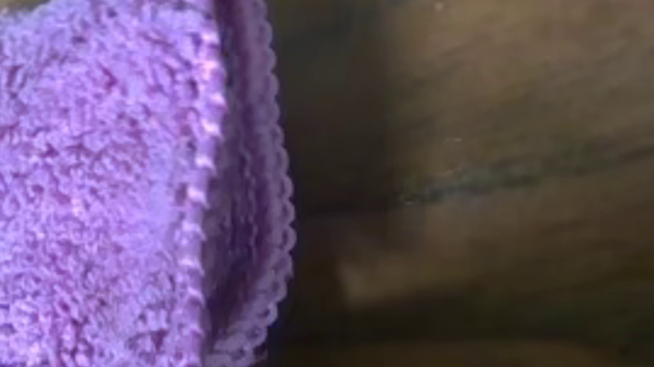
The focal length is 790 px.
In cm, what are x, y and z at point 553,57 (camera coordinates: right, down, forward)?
(2.3, -1.3, 8.9)

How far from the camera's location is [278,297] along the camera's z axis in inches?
3.71

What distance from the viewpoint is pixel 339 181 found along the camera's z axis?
0.097 m

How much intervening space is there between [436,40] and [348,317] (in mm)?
33

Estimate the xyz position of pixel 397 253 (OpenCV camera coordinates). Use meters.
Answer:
(0.007, 0.008, 0.092)

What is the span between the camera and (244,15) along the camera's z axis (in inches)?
3.97

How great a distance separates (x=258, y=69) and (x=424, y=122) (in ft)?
0.070

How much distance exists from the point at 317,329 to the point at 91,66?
1.91 inches

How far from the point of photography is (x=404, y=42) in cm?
9.7

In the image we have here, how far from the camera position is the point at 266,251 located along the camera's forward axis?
9.5 centimetres

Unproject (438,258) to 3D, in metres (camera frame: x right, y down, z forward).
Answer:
(0.011, 0.008, 0.090)

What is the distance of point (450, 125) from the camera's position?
92 millimetres

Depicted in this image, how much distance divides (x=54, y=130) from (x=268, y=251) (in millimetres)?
39

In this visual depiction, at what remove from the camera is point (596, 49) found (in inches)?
3.44

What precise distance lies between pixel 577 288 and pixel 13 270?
0.075 meters

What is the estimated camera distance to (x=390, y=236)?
0.305 feet

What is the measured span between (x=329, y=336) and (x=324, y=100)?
0.029 meters

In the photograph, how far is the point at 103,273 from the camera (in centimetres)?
10.4
